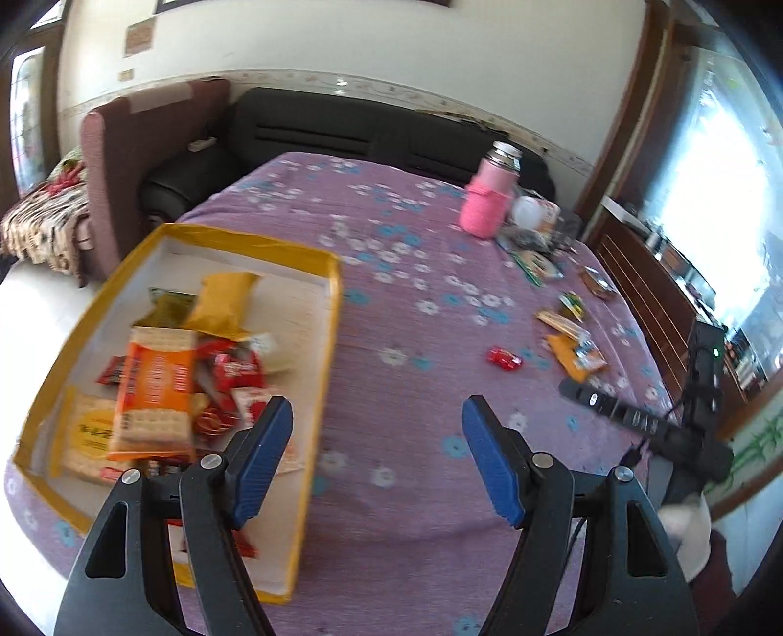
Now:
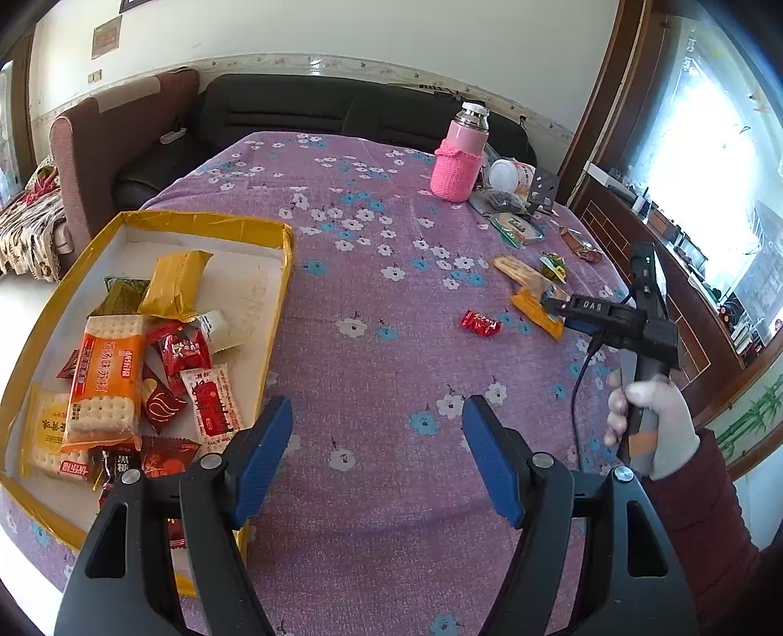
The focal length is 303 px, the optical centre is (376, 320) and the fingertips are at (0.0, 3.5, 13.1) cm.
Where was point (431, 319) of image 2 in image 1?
[462, 352]
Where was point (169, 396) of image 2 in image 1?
[221, 411]
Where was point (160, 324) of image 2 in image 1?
[207, 340]
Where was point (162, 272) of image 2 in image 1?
[213, 290]
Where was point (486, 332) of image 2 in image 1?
[510, 366]
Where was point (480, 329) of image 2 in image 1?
[505, 364]
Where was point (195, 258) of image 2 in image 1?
[246, 280]
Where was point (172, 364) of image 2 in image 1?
[225, 382]
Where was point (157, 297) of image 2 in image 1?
[207, 314]
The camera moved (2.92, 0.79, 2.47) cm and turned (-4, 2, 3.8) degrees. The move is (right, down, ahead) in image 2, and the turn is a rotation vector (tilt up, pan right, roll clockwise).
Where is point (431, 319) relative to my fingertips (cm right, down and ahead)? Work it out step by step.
Match in image 1: (462, 352)
Lens distortion: too large to triangulate
Depth by eye ≈ 30.3 cm
Right of the camera = (x − centre x) × depth ÷ focal length = (431 − 376) × 30.3 ÷ 303 = 5.5 cm
Down from the camera = (y − centre y) × depth ÷ focal length = (319 − 320) × 30.3 ÷ 303 = -0.1 cm
Offset = (right, down, depth) − fingertips = (5.5, -0.1, 30.3) − (0.0, 3.5, 13.1) = (5.5, -3.6, 17.2) cm
Is that point where the fingertips would close? no
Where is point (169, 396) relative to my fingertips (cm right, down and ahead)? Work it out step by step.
Match in image 1: (221, 411)
Lens distortion: too large to triangulate
Depth by eye ≈ 17.7 cm
Right of the camera ≈ -15.0 cm
Down from the camera ≈ 5.4 cm
Offset = (right, down, depth) − fingertips = (-15.0, 5.4, 17.7) − (0.0, 3.5, 13.1) = (-15.0, 1.9, 4.6) cm
Is that point where the fingertips would close? no
